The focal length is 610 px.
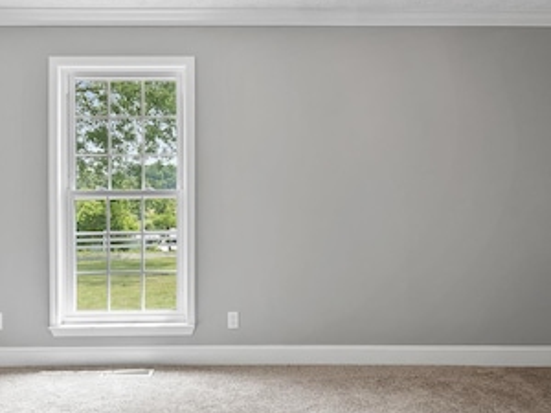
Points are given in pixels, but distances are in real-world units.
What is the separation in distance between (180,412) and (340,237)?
1662 mm

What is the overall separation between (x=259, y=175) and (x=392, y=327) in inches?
55.9

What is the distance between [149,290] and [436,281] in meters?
2.03

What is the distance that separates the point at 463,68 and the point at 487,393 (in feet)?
7.11

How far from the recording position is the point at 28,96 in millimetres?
4095

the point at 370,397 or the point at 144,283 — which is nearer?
the point at 370,397

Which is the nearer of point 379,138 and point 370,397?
point 370,397

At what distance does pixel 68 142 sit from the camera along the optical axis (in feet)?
13.8

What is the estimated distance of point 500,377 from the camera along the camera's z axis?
4.14 metres

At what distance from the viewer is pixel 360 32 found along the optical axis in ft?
14.1

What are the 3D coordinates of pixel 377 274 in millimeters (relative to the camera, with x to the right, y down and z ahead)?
(706, 475, 4368)

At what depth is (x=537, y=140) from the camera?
14.4ft

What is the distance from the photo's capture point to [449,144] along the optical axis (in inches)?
172

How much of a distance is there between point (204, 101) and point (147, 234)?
103 cm

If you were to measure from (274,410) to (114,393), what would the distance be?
0.98m

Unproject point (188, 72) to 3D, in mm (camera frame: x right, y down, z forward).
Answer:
(-621, -946, 4210)

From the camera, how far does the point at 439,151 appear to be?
437 cm

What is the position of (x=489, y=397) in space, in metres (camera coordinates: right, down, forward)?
(1.25, 1.12, 3.73)

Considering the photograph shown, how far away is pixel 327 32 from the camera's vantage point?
4.28 m

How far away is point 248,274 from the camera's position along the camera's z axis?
429 cm
